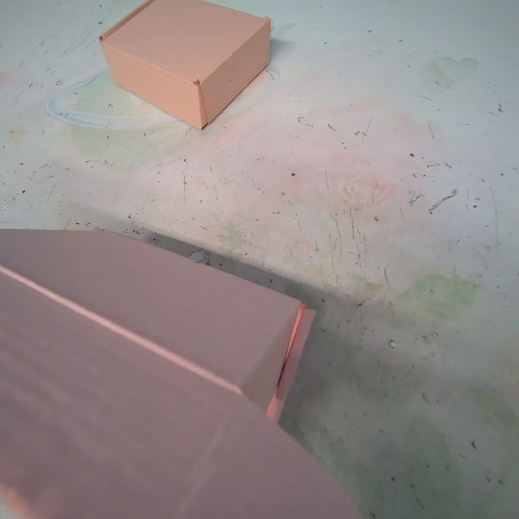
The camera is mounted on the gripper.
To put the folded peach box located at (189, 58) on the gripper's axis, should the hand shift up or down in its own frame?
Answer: up
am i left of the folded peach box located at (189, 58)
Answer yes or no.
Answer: no
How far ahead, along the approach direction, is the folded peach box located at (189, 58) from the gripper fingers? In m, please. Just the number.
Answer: 0.270
